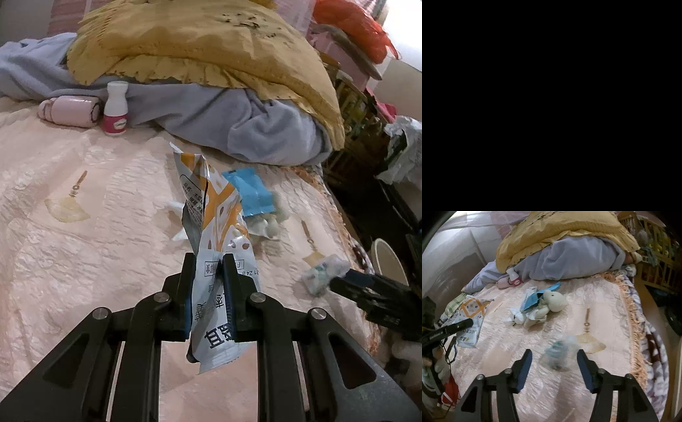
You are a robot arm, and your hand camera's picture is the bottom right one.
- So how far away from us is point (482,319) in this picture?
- Close to 17.3 cm.
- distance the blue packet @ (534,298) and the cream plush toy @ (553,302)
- My estimate is 4.6 cm.
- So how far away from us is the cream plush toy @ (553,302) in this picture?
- Around 21.5 cm.
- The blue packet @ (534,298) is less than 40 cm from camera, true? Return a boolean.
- True
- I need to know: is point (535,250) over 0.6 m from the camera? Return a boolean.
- False
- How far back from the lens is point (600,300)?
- It's roughly 20.8 cm from the lens.
